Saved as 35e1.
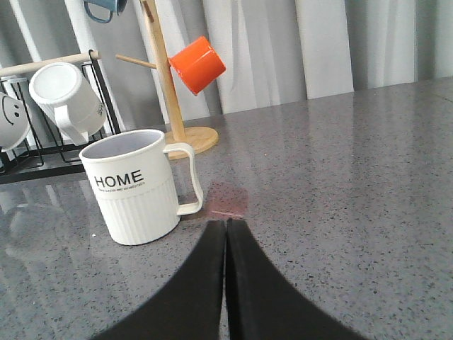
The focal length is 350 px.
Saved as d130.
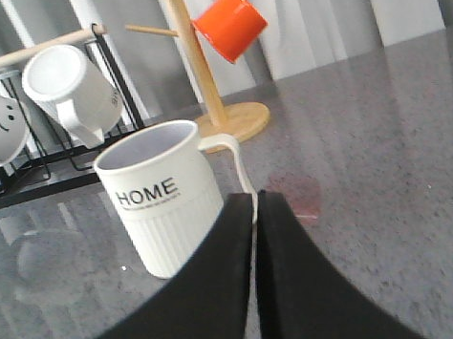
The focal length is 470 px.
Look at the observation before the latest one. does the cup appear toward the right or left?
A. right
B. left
B
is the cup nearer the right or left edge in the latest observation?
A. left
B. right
A
